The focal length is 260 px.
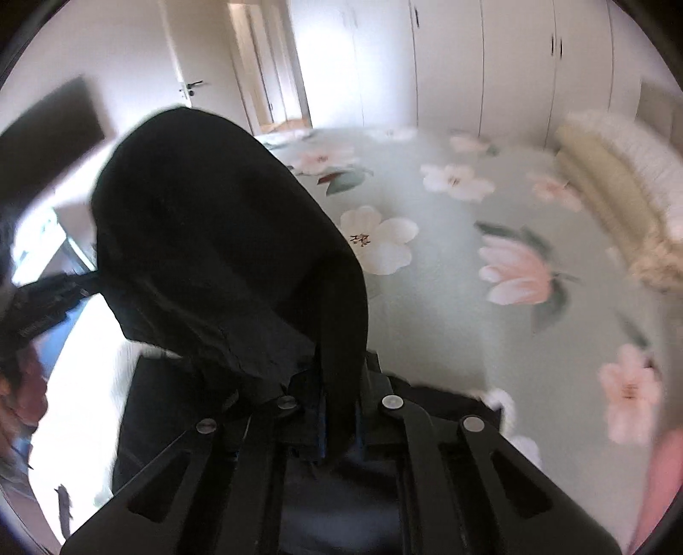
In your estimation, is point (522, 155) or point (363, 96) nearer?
point (522, 155)

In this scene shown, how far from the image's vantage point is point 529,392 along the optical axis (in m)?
0.24

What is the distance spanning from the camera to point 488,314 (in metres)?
0.33

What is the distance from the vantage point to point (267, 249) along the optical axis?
0.10 meters

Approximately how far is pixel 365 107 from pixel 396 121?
0.21 m

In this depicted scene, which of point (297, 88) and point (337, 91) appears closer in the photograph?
point (337, 91)

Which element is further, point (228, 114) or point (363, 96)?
point (228, 114)

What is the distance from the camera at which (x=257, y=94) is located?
232.4cm

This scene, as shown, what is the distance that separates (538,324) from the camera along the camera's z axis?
300 millimetres

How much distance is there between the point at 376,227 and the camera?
471 millimetres

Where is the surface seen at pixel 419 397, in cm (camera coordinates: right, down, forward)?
(8.5, 12.3, 25.3)

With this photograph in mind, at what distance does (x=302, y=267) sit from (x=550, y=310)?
0.40m

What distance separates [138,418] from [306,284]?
349mm

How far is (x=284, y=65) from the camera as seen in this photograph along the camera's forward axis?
2306 millimetres

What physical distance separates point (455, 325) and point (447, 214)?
0.25 metres

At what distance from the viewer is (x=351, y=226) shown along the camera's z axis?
0.48 m

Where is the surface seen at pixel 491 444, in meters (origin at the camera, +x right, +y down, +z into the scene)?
(0.042, 0.044, 0.053)
